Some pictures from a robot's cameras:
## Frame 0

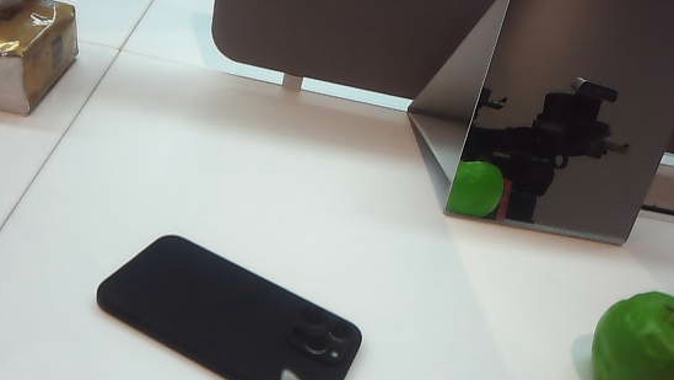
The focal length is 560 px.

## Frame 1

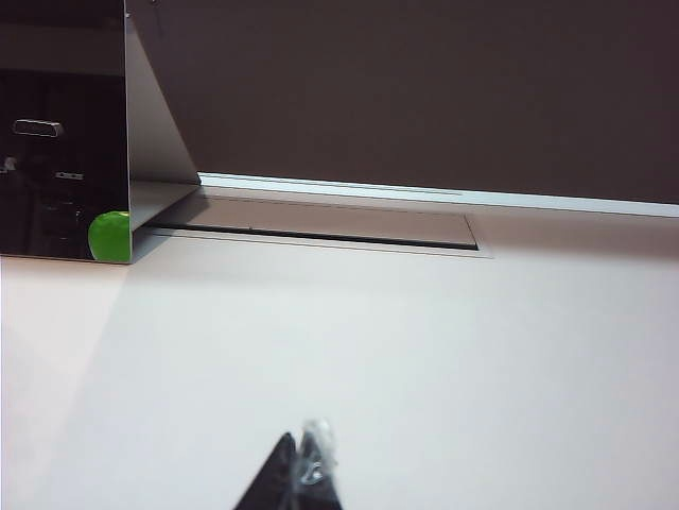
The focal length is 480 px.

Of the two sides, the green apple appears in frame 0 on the right.
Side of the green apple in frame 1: left.
